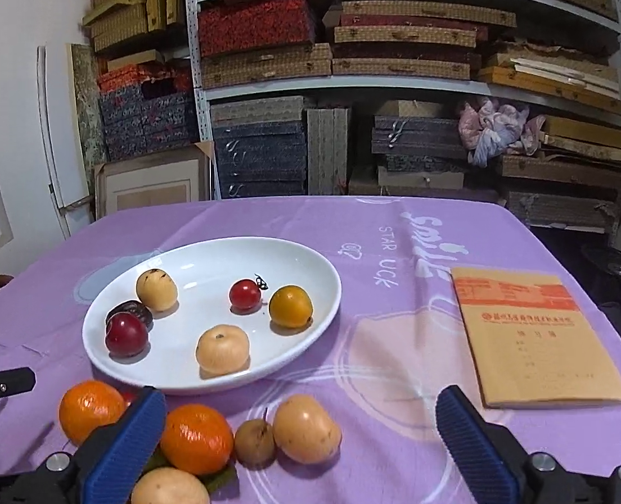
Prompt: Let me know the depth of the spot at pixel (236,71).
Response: Depth: 123.7 cm.

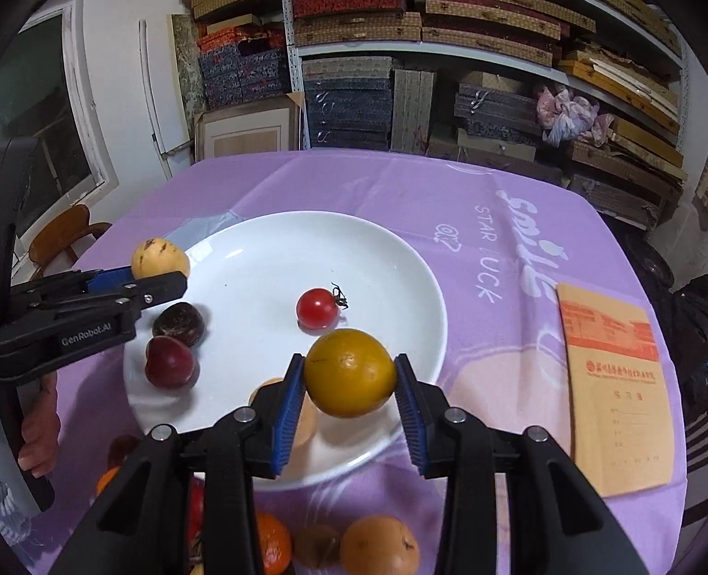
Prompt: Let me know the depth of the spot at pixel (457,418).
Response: Depth: 7.4 cm.

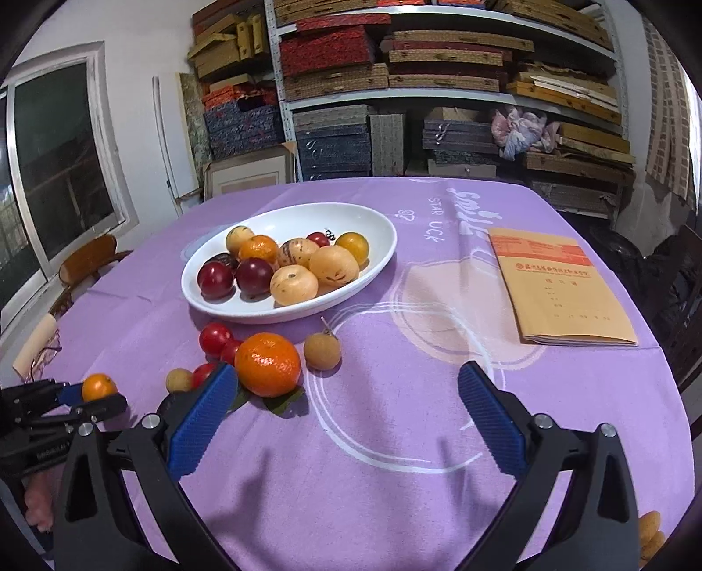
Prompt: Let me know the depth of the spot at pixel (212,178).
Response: Depth: 139.7 cm.

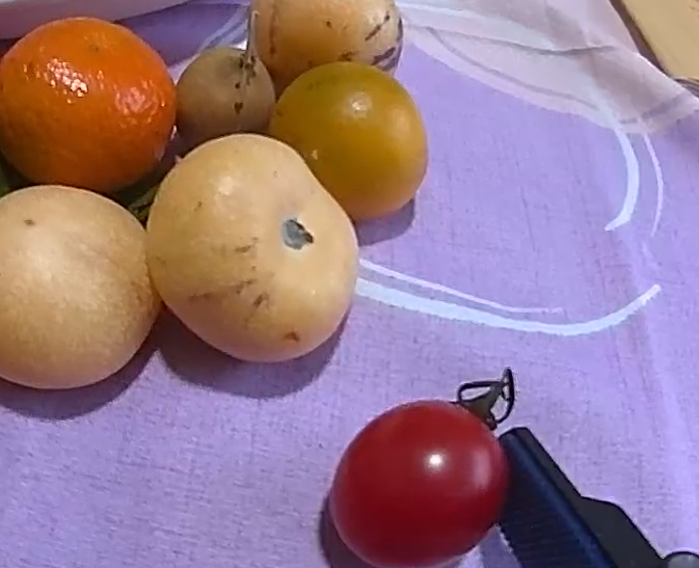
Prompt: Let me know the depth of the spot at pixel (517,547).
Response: Depth: 10.3 cm.

